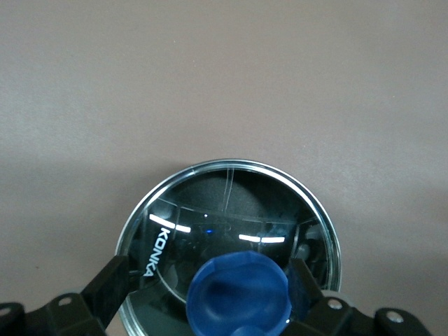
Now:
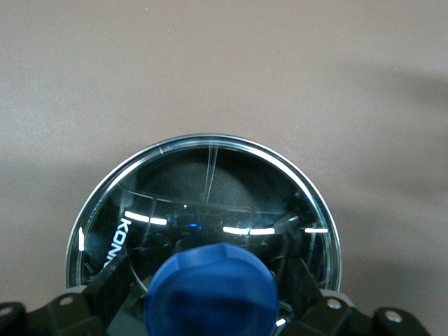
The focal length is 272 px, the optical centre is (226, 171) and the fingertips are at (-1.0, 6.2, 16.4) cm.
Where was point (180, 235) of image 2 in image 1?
[205, 241]
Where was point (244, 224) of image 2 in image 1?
[257, 232]
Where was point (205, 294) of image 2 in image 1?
[234, 292]
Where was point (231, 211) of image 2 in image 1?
[245, 220]
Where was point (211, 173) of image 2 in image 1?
[229, 187]
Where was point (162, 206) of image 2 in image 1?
[185, 215]
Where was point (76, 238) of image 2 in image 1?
[123, 243]
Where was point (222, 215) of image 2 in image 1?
[237, 224]
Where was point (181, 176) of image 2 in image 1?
[202, 188]
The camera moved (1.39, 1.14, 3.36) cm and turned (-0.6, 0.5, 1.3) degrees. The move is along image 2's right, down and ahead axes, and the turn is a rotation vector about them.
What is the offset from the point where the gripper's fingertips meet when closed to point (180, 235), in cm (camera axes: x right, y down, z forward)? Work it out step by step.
Match in image 1: (205, 241)
Lens distortion: small
Corrected for the turn = (205, 241) rotated by (0.6, -0.5, -1.3) degrees = (204, 239)
Shift in x = 204 - 180 = 24 px
Pixels from centre = 204 - 226 = -22 px
Depth = (focal length * move right - pixels from centre * move ahead) / shift = (272 * 1.39 - (-22) * 3.36) / 24 = (378.08 - (-73.92)) / 24 = 452 / 24 = 18.8 cm
Right of the camera = (x - centre x) * depth / focal length = (180 - 226) * 18.8 / 272 = -3.2 cm
Down from the camera = (y - centre y) * depth / focal length = (235 - 171) * 18.8 / 272 = 4.4 cm
From the fingertips = (right, down, depth) - fingertips = (-3.2, 4.4, 18.8) - (-1.0, 6.2, 16.4) = (-2.2, -1.8, 2.4) cm
Between the fingers? no
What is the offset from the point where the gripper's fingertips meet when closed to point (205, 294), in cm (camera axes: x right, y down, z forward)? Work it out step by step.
Match in image 1: (234, 292)
Lens distortion: small
Corrected for the turn = (234, 292) rotated by (0.6, -0.5, -1.3) degrees = (234, 288)
Shift in x = 234 - 205 = 29 px
Pixels from centre = 234 - 226 = 8 px
Depth = (focal length * move right - pixels from centre * move ahead) / shift = (272 * 1.39 - 8 * 3.36) / 29 = (378.08 - 26.88) / 29 = 351.2 / 29 = 12.1 cm
Right of the camera = (x - centre x) * depth / focal length = (205 - 226) * 12.1 / 272 = -0.9 cm
Down from the camera = (y - centre y) * depth / focal length = (294 - 171) * 12.1 / 272 = 5.5 cm
From the fingertips = (right, down, depth) - fingertips = (-0.9, 5.5, 12.1) - (-1.0, 6.2, 16.4) = (0.1, -0.7, -4.3) cm
Between the fingers? maybe
